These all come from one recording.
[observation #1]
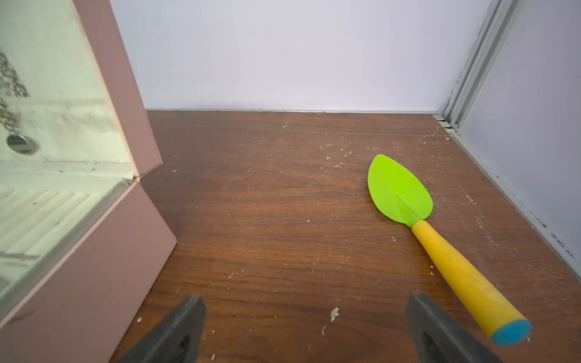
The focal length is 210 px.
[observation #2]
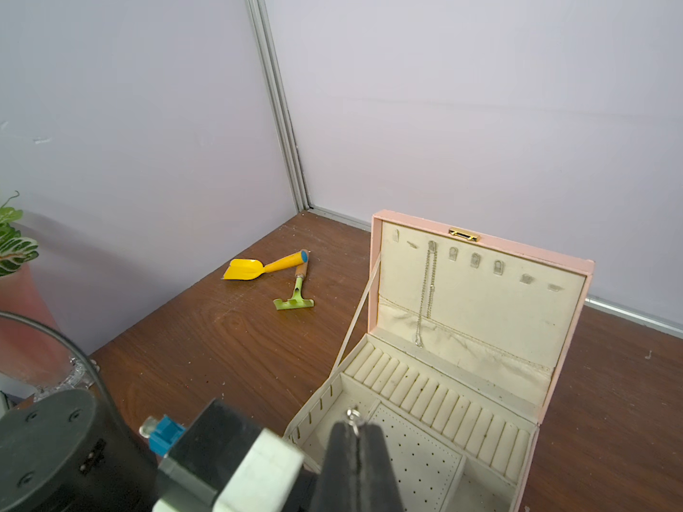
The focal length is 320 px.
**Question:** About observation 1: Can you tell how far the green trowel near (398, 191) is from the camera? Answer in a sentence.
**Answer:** That's 0.26m.

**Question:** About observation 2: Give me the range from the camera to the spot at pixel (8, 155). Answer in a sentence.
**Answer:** It's about 0.48m away.

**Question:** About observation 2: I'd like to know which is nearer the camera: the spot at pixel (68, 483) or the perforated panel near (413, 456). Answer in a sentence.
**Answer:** The closer one is the spot at pixel (68, 483).

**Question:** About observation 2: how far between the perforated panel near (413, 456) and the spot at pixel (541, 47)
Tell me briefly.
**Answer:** Just about 0.52m.

